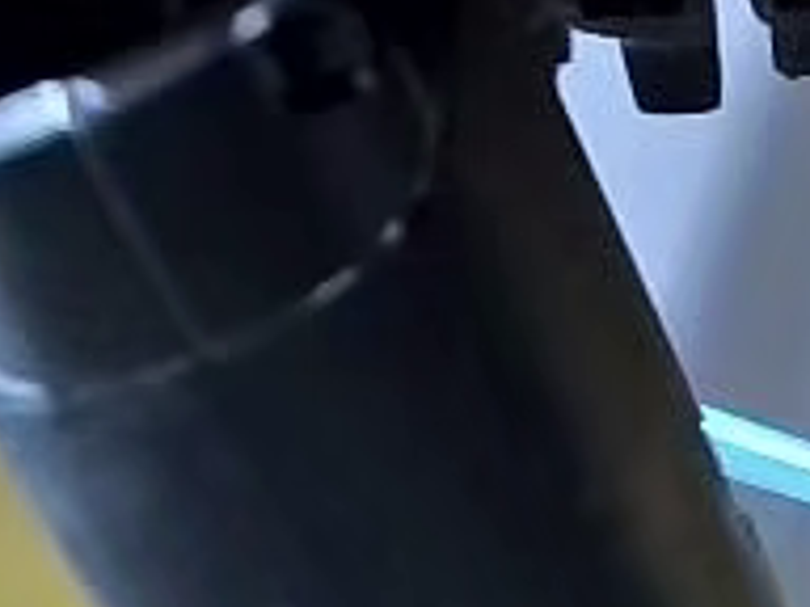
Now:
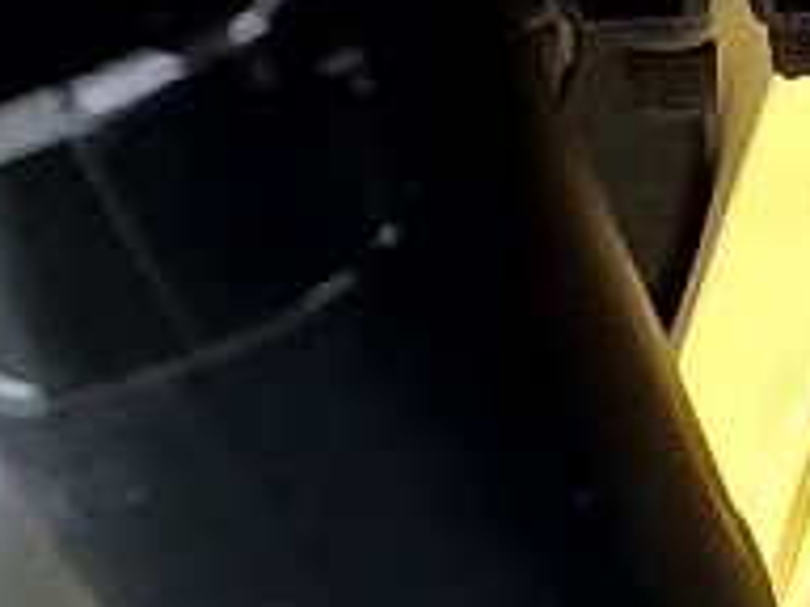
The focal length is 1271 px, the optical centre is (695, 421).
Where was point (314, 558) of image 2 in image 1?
on the gripper
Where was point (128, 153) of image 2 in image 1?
on the gripper
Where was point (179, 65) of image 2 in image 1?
on the gripper
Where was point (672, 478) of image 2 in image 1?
on the gripper
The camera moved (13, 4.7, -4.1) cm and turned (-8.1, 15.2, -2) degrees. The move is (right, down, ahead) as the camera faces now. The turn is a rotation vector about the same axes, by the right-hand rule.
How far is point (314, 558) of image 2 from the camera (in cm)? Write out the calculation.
Match in image 1: it moves with the camera, so can't triangulate
Depth ≈ 6.3 cm
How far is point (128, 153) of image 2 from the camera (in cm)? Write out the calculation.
Match in image 1: it moves with the camera, so can't triangulate
Depth ≈ 5.2 cm
